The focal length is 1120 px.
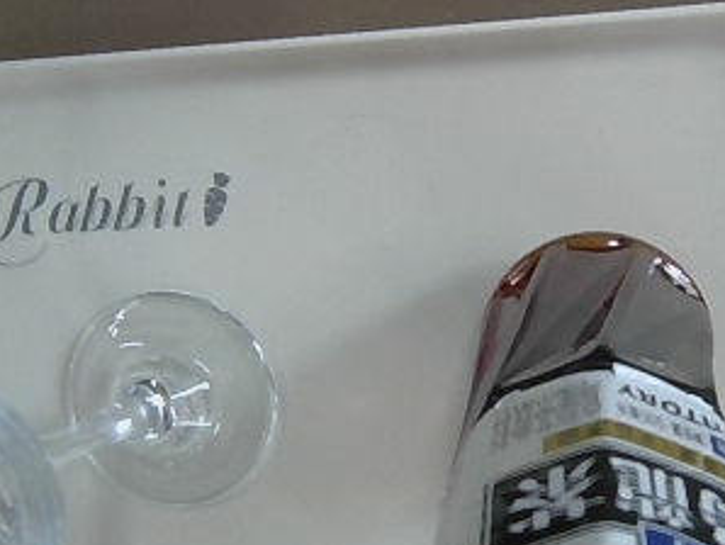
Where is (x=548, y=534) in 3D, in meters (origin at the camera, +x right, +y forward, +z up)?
(0.028, 0.165, -0.039)

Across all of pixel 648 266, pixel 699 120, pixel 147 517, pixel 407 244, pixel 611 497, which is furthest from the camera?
pixel 147 517

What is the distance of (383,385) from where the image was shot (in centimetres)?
34.7

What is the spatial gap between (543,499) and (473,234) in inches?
6.57

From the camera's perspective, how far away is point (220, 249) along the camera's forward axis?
35.8 centimetres

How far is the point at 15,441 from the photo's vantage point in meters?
0.229

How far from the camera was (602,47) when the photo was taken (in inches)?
12.53

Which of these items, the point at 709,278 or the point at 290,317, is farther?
the point at 290,317

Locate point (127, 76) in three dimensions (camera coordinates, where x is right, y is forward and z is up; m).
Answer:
(-0.071, 0.359, 0.060)

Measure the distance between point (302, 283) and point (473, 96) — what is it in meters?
0.078

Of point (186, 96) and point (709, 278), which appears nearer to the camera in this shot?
point (709, 278)

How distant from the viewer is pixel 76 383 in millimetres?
374

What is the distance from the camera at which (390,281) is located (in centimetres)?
34.4

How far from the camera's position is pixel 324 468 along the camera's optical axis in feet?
1.166

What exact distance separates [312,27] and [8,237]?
121 millimetres

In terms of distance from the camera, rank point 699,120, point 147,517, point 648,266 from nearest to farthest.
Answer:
point 648,266
point 699,120
point 147,517

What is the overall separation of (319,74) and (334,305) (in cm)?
7.0

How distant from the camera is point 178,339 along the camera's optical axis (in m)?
0.362

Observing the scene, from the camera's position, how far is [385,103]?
33.9 cm

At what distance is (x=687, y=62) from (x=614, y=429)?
15.8cm

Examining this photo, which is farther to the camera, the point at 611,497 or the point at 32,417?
the point at 32,417

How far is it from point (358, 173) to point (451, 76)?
40 mm

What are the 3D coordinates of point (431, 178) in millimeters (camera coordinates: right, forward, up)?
(21, 337, 28)
